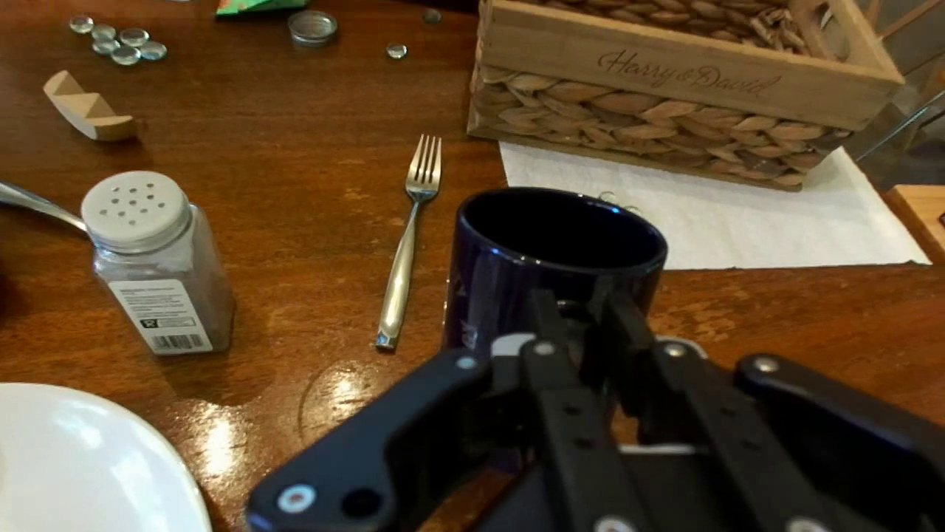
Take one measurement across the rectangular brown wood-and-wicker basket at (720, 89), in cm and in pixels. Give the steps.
Actual size ≈ 30.6 cm
Edge pixels: (472, 94), (892, 94)
Apparent size = 892 - 472 = 420 px
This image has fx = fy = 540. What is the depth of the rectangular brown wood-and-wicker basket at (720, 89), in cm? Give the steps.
Depth = focal length × actual size / apparent size = 540 × 30.6 / 420 = 39.3 cm
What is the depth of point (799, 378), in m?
0.11
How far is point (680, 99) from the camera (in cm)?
41.0
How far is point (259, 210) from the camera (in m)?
0.38
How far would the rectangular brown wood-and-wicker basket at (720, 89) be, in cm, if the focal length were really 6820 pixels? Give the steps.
Depth = focal length × actual size / apparent size = 6820 × 30.6 / 420 = 496.9 cm
